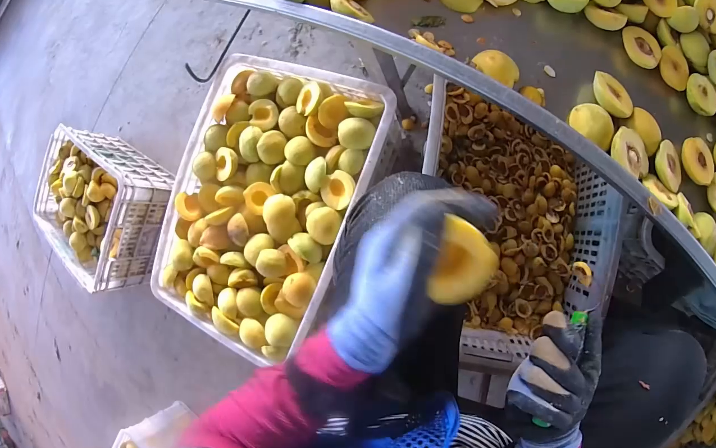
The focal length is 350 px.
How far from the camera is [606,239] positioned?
464 millimetres

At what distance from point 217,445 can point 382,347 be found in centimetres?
18.4

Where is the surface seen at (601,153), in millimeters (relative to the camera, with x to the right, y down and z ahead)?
(255, -76, 288)

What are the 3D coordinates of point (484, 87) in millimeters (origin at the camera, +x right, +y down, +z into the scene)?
(131, -139, 315)

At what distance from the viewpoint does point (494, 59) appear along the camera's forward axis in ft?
1.108

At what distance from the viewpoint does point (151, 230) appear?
0.825 m

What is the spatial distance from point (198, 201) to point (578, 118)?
64.5 cm

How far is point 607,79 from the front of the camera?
0.308m

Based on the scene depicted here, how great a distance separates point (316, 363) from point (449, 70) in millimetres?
302

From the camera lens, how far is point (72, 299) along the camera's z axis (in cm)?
108.7

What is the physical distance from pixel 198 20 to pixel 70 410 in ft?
6.334

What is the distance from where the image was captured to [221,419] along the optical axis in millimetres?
254

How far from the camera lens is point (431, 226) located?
208 mm

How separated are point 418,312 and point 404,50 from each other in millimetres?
267

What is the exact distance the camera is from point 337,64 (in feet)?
2.678

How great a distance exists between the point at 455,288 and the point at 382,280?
54 mm

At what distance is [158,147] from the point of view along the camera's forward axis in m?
0.973

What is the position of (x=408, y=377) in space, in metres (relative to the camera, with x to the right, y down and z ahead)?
(0.048, 0.137, 0.286)

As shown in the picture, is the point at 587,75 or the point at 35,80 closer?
the point at 587,75
